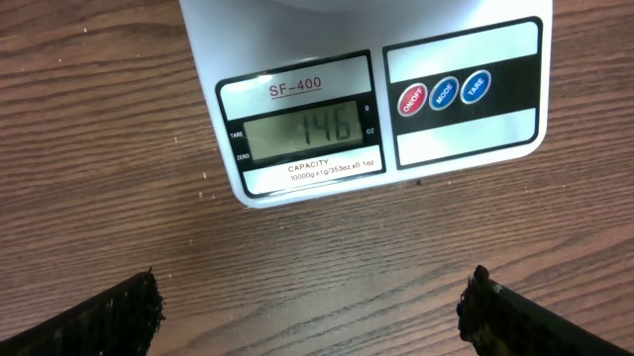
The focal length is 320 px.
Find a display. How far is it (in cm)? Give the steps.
Location: (320, 128)
Opposite edges: (249, 142), (360, 121)
Apparent span = √((360 - 249)² + (142 - 121)²) = 113 px
Actual span ≈ 5.1 cm
Distance from the camera = focal length × actual span / apparent span = 320 × 5.1 / 113 = 14.4 cm
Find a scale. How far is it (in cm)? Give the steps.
Location: (370, 93)
Opposite edges: (207, 103), (547, 103)
Apparent span = 547 - 207 = 340 px
Actual span ≈ 15.4 cm
Distance from the camera = focal length × actual span / apparent span = 320 × 15.4 / 340 = 14.5 cm
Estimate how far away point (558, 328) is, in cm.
6.4
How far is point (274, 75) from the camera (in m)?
0.138
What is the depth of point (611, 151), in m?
0.169
